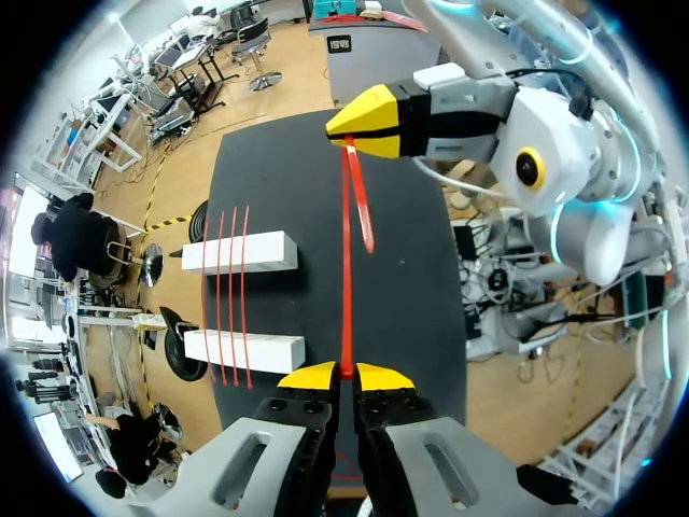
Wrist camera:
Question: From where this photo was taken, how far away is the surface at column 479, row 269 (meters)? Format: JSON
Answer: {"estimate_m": 1.137}

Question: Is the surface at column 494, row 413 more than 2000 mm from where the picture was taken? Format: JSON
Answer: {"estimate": false}

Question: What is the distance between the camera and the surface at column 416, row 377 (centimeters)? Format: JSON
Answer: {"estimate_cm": 49.1}

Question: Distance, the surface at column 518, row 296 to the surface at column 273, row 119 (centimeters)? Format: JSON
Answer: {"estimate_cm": 224.5}

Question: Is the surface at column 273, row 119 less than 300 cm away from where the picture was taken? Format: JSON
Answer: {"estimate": true}

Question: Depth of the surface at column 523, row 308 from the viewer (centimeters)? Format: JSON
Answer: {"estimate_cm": 95.9}

